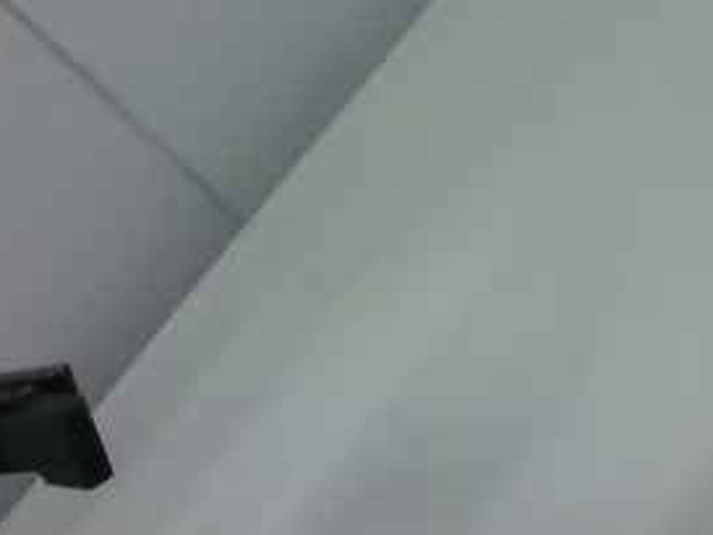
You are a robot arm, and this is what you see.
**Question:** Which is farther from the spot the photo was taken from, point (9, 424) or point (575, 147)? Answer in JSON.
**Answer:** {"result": "point (575, 147)"}

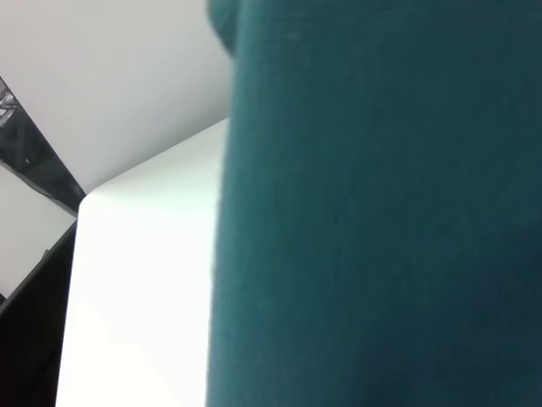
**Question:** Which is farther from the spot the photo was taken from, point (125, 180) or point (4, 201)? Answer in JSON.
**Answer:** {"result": "point (4, 201)"}

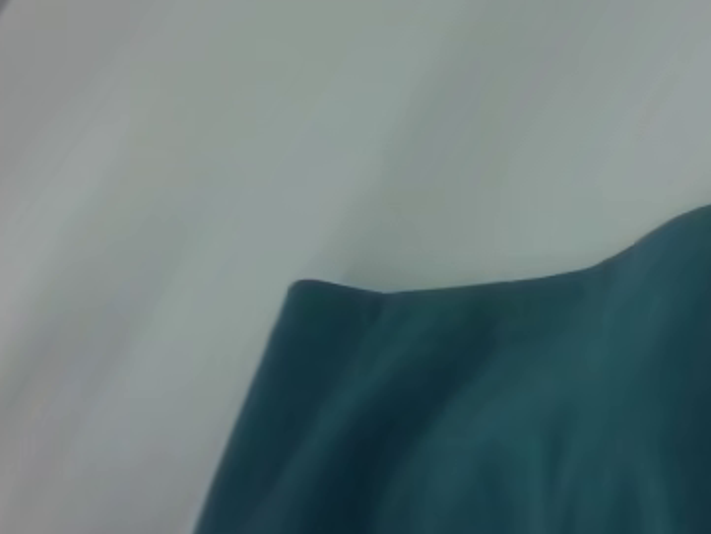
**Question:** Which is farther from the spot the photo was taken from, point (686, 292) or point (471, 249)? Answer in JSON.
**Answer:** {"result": "point (471, 249)"}

